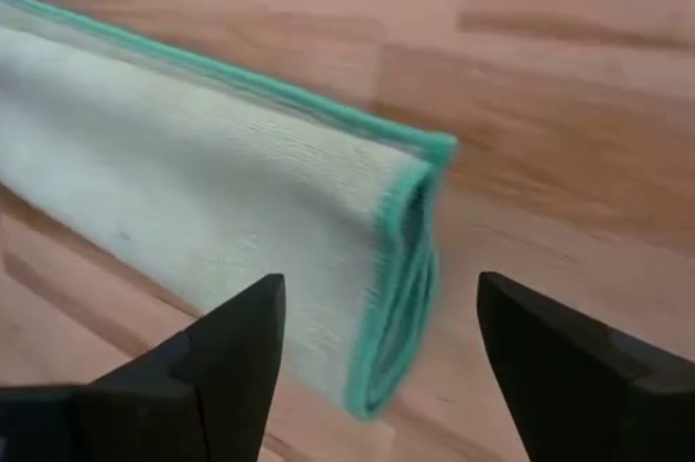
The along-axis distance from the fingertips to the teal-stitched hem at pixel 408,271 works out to 3.0 centimeters.
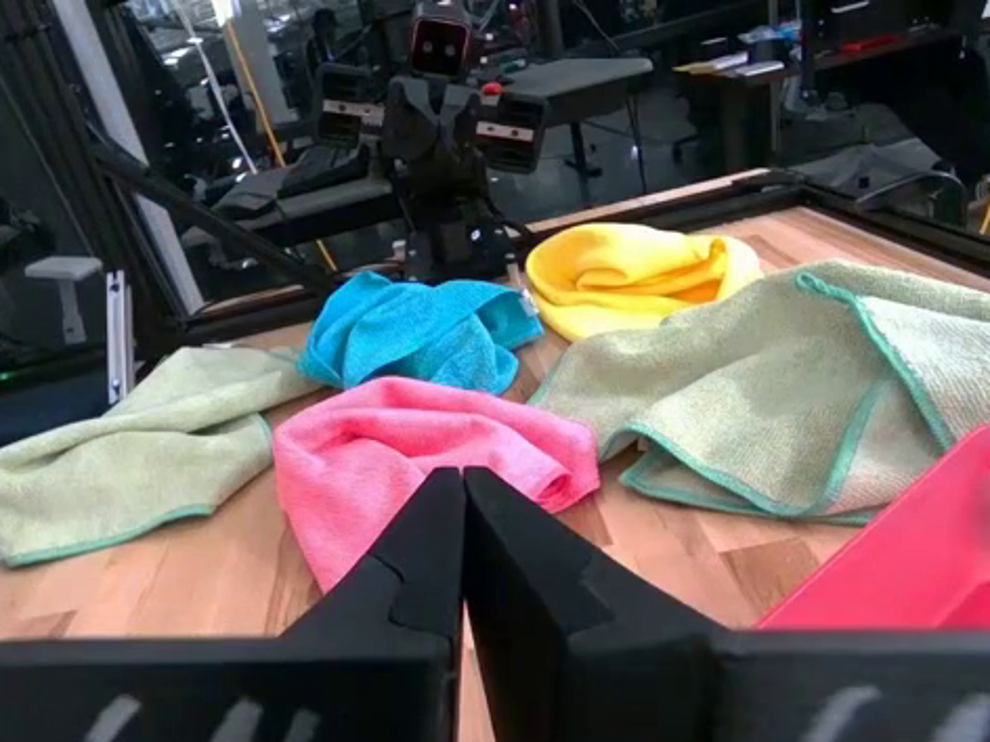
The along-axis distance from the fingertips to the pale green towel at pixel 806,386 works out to 25.5 centimeters.
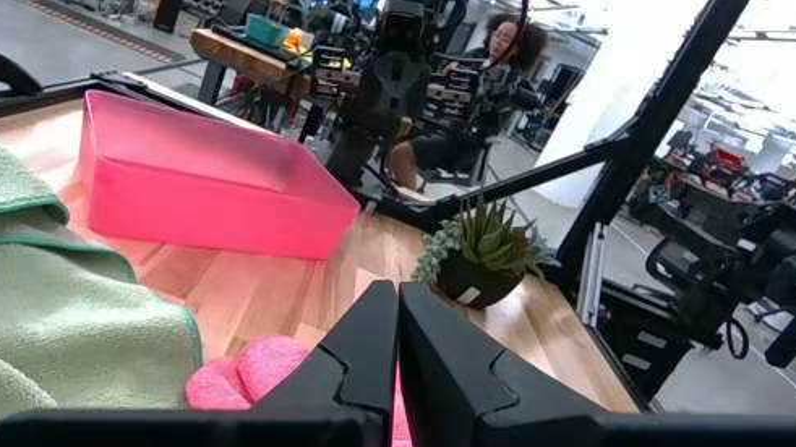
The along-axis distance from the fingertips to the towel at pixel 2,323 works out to 14.1 centimeters.
